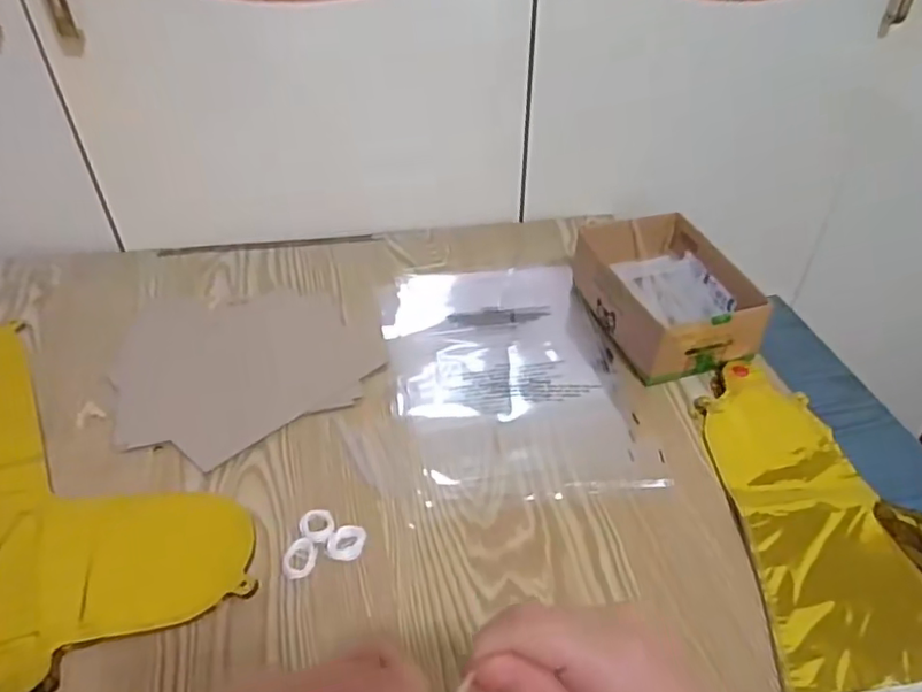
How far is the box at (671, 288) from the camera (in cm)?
68.0
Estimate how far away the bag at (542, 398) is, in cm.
63.6
